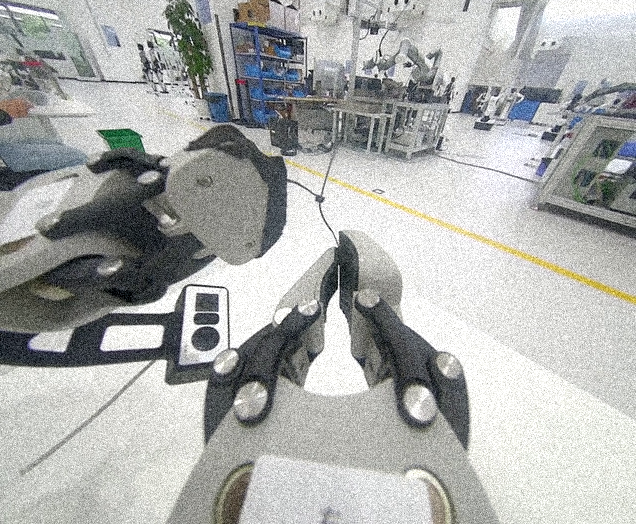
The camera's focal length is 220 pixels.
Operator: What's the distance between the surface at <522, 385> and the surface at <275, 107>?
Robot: about 5.22 metres
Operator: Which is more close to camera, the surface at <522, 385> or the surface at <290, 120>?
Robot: the surface at <522, 385>
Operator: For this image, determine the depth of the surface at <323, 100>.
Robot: about 3.68 metres
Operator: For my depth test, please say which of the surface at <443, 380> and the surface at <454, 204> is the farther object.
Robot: the surface at <454, 204>
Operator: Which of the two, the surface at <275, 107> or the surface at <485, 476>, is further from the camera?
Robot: the surface at <275, 107>
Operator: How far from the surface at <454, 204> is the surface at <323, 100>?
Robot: about 2.79 metres
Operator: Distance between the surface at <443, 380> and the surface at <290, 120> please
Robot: about 3.93 metres
